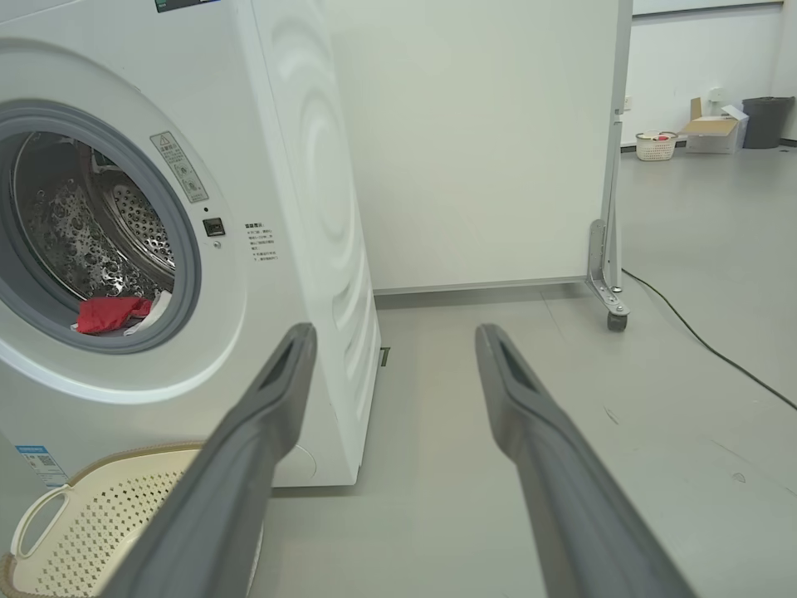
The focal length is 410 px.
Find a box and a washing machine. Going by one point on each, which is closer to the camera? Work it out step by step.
Box: at (714, 134), depth: about 241.1 cm
Washing machine: at (68, 127), depth: about 42.7 cm
Comparison: 42.7 < 241.1
Closer to the camera: washing machine
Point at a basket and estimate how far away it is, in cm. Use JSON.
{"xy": [116, 492], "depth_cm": 62.3}
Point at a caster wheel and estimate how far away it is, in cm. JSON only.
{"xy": [618, 321], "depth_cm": 96.3}
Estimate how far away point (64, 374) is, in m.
0.611
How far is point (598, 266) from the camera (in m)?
1.069
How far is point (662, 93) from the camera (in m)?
2.594
